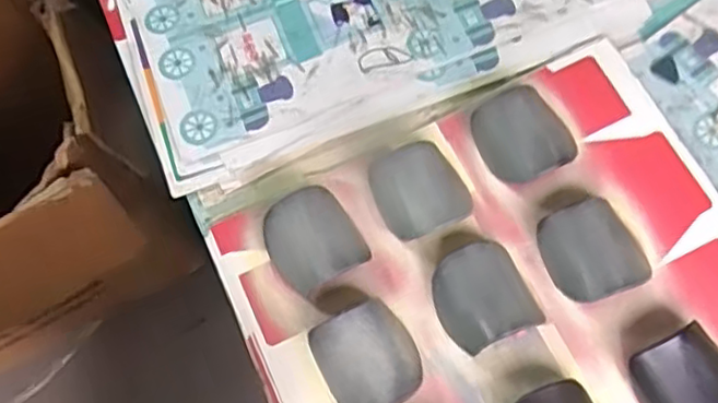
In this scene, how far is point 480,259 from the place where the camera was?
656 mm

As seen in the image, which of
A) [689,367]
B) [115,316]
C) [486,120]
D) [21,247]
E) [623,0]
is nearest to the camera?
[689,367]

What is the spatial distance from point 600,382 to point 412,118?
32.0 centimetres

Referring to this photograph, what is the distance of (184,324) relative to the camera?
1.53 m

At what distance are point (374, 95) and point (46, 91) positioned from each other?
0.74 m

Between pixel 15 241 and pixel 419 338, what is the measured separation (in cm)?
61.8

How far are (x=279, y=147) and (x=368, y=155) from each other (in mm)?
95

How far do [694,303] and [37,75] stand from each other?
1.07 metres

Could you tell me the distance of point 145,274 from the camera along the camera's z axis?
1491 mm

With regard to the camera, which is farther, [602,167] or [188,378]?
[188,378]

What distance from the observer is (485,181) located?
2.384ft

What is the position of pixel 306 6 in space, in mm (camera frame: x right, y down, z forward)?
(-60, -224, 823)

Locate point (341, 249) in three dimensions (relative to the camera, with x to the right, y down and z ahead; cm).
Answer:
(-1.6, 4.5, 66.7)

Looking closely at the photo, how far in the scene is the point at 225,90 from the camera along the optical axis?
0.79 metres

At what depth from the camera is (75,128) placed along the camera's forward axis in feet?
3.22

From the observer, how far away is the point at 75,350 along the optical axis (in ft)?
5.00

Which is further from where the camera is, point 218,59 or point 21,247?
point 21,247

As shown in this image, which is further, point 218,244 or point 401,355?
point 218,244

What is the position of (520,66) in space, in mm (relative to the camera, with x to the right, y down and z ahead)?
(174, -146, 768)

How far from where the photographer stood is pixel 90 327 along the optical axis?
151.4 centimetres

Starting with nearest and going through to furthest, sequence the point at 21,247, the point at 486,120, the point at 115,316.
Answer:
the point at 486,120 < the point at 21,247 < the point at 115,316

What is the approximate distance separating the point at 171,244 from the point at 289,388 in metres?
0.86

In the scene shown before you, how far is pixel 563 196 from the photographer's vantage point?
0.71m
